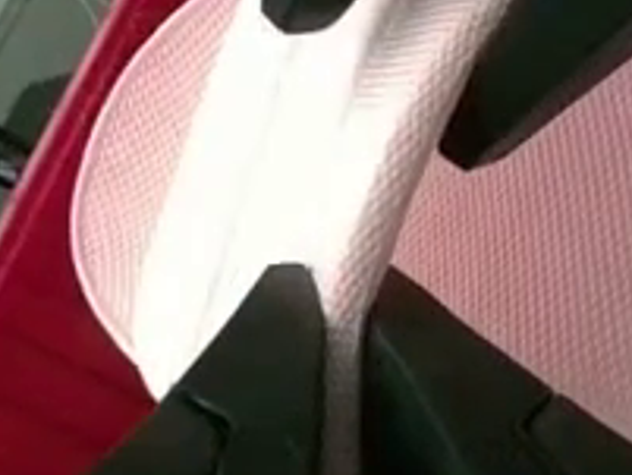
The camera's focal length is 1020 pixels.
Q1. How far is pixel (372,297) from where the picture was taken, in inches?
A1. about 3.8 inches

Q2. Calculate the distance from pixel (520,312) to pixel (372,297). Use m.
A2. about 0.066 metres

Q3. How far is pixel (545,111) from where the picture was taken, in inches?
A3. about 4.0 inches

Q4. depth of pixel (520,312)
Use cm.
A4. about 15.6 centimetres

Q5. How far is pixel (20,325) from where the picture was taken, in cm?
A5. about 54.9 centimetres

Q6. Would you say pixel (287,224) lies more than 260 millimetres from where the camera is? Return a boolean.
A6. false

